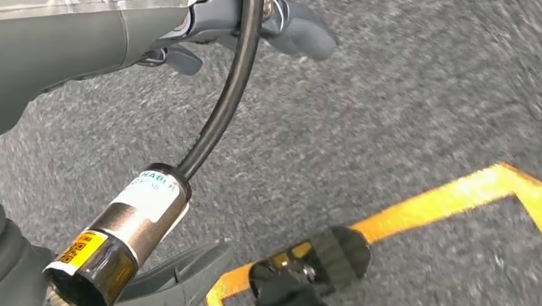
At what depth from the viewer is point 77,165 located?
35.14 inches

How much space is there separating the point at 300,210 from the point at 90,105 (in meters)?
0.585

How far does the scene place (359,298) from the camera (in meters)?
0.693

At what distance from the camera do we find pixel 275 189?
29.14 inches

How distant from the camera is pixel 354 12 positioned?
0.690 metres

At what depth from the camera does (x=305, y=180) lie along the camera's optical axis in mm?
722

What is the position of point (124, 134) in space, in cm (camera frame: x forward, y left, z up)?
(84.9, 35.6, 4.6)

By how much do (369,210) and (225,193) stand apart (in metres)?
0.292

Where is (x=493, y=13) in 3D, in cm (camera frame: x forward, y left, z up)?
(62.5, -37.1, 23.4)

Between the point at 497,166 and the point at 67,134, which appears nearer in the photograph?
the point at 497,166

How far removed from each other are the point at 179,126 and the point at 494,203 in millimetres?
613

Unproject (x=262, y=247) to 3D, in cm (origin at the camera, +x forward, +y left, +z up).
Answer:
(75.1, 2.0, -19.2)

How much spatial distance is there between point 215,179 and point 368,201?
0.313 meters

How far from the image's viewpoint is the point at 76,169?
896 millimetres

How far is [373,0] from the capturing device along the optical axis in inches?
26.79

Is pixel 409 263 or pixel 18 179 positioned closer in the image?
pixel 409 263

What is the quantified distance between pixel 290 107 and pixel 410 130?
0.223m

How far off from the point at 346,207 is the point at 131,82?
0.564 meters

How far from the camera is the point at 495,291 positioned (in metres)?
0.630

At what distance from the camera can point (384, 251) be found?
2.230ft

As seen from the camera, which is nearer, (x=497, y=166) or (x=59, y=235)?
(x=497, y=166)
